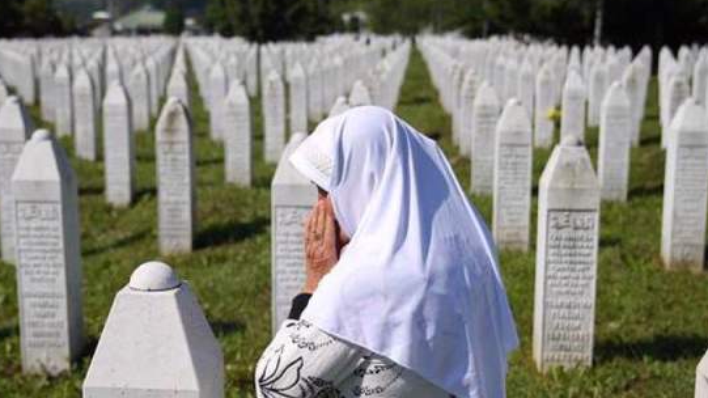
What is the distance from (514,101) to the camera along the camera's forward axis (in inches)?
395

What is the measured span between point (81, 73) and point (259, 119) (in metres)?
7.20

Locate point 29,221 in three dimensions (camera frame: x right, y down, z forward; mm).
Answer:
(-2216, 155, 6972)

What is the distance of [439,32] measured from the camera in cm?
7696

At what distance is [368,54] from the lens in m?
33.2

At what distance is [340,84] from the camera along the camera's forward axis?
25.9 metres

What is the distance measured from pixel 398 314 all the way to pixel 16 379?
5194 mm

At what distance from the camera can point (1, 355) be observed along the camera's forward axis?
24.7ft

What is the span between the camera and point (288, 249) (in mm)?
7457

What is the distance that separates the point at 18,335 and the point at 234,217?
176 inches

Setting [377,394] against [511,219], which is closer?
[377,394]

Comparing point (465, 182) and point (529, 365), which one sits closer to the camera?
point (529, 365)

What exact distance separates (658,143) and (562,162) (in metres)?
11.2

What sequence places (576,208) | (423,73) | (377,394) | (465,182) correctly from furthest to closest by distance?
(423,73) → (465,182) → (576,208) → (377,394)

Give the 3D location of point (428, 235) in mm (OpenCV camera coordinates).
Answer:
(191, 92, 2653)

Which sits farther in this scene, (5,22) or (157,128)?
(5,22)

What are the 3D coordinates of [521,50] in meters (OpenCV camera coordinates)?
(5.04, -4.47, 31.45)

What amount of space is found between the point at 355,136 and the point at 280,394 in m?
0.70

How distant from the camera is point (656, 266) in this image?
31.7ft

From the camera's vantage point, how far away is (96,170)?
1567cm

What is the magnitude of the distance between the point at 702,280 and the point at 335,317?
735cm

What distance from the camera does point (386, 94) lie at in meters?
21.4

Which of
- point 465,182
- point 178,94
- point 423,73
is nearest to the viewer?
point 465,182
